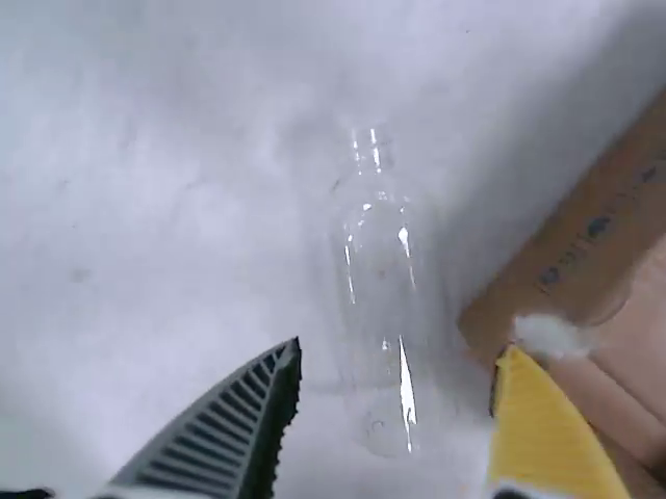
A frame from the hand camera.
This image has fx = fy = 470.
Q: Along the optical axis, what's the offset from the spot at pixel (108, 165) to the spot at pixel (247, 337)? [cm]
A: 2.7 cm
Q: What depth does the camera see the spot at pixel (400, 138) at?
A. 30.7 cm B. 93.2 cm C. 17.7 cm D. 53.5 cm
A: C
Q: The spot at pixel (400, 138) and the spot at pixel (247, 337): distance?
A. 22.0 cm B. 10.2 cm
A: B
